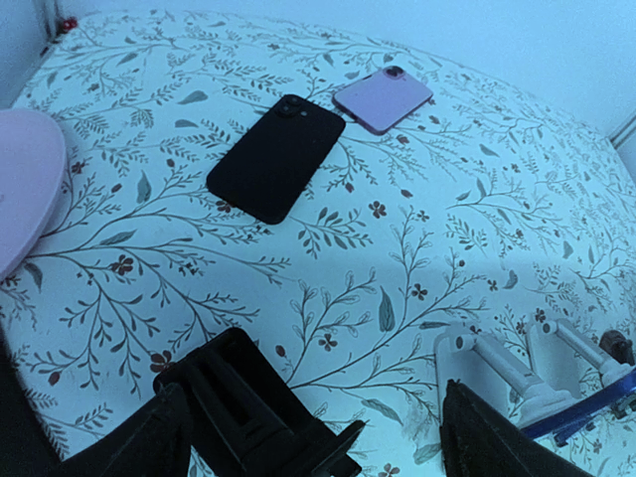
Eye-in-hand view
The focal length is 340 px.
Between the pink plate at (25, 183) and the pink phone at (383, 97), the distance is 0.37m.
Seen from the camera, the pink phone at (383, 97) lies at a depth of 0.36m.
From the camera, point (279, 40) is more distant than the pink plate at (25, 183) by 0.19m.
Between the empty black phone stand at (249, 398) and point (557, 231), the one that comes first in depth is the empty black phone stand at (249, 398).
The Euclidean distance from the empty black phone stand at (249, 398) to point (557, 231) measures 0.40m.
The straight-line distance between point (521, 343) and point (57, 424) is 0.37m.
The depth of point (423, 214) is 0.30m.
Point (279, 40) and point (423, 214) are 0.29m apart.
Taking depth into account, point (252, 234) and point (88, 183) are 0.15m apart.
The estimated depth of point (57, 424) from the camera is 0.15m.
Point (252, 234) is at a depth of 0.25m.
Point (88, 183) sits 0.23m from the camera.
